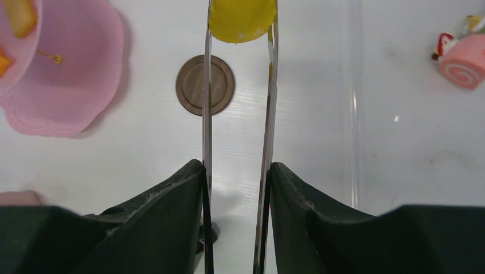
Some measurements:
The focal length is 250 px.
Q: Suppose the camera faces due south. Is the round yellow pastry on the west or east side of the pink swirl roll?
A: East
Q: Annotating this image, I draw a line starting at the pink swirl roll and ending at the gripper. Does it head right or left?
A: Left
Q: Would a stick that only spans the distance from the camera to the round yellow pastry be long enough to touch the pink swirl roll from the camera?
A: No
